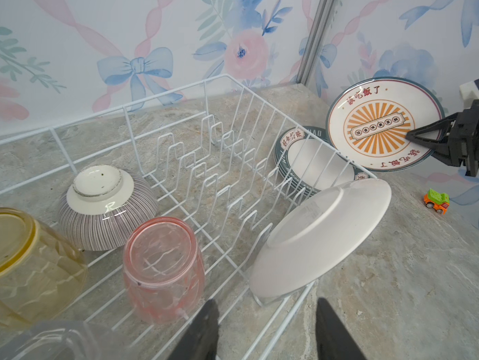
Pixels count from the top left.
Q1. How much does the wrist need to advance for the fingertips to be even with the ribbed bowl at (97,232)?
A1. about 14.9 centimetres

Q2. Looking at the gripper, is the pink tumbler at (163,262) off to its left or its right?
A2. left

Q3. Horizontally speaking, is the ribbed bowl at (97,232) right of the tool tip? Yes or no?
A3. no

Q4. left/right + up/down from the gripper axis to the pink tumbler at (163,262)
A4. left 9.0 centimetres / down 6.7 centimetres

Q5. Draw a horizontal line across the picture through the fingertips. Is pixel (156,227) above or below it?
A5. above

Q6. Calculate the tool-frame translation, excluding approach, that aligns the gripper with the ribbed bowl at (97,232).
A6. left 18.9 centimetres / down 8.0 centimetres

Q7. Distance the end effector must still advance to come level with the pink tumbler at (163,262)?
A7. about 9.3 centimetres

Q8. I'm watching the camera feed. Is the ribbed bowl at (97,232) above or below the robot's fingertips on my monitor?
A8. above

